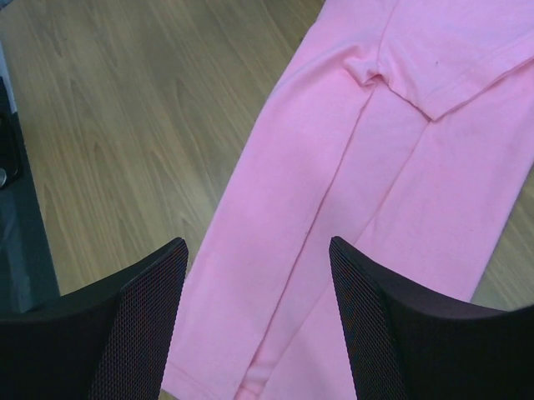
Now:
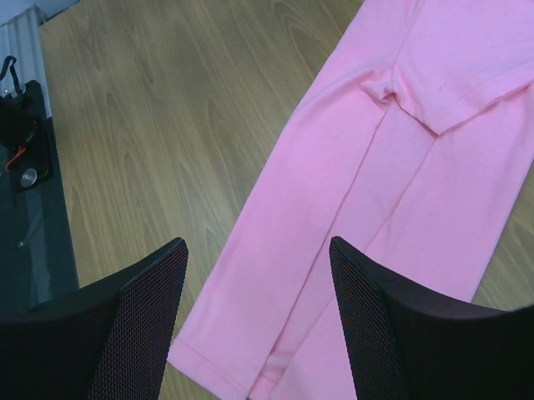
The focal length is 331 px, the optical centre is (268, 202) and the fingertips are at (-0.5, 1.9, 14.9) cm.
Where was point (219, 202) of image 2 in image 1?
[193, 188]
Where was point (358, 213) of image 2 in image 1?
[342, 208]
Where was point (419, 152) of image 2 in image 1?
[410, 138]
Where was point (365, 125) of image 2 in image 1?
[349, 108]
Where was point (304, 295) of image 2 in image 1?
[285, 301]
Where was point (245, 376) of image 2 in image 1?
[225, 389]
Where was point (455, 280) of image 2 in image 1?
[451, 279]
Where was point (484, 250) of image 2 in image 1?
[483, 247]
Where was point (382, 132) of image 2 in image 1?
[368, 116]
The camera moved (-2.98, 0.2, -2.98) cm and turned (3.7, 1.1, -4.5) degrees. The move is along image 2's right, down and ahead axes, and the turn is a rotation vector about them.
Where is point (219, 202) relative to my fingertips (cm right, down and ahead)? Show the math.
In image 1: (193, 188)
Lens distortion: small
Corrected for the turn = (193, 188) rotated by (-3.7, -1.1, 4.5) degrees = (187, 203)
Disparity in x = 187 - 219 = -32 px
Pixels from centre = 187 - 268 = -81 px
Depth = (focal length · move right - pixels from centre · move ahead) / disparity = (331 · (-2.98) - (-81) · (-2.98)) / (-32) = (-986.38 - 241.38) / (-32) = -1227.76 / (-32) = 38.4 cm
Right of the camera ≈ -5.8 cm
Down from the camera ≈ -0.1 cm
From the fingertips = (right, down, depth) - fingertips = (-5.8, -0.1, 38.4) - (-0.5, 1.9, 14.9) = (-5.3, -2.0, 23.5) cm
Between the fingers? no
